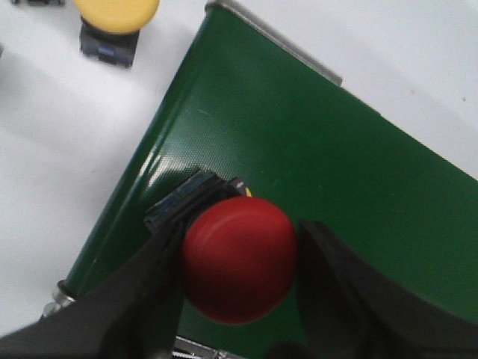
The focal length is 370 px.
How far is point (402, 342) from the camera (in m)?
0.06
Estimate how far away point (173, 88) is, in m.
0.18
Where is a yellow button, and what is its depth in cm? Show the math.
Location: (115, 16)
Opposite edges: (82, 17), (152, 17)
Span in the image = 152 - 82 = 70 px
Actual span ≈ 3.0 cm
Depth = focal length · actual span / span in the image = 370 · 3.0 / 70 = 15.9 cm
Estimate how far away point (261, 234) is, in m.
0.11
